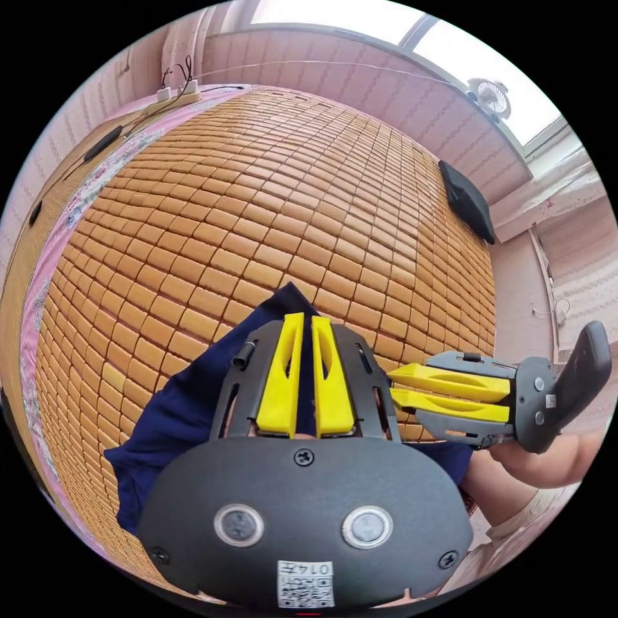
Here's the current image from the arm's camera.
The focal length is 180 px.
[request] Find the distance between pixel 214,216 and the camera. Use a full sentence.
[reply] Relative to the camera, pixel 214,216 sits at a depth of 0.162 metres.
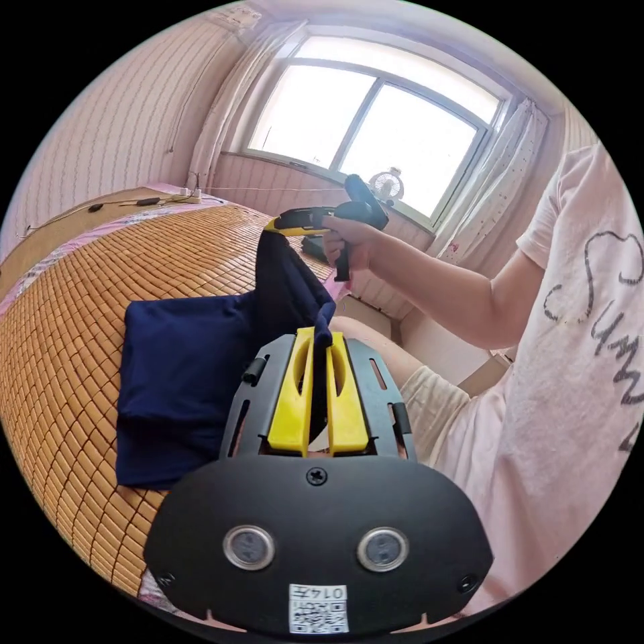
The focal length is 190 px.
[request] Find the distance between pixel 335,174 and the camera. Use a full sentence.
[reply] Relative to the camera, pixel 335,174 sits at a depth of 1.214 metres.
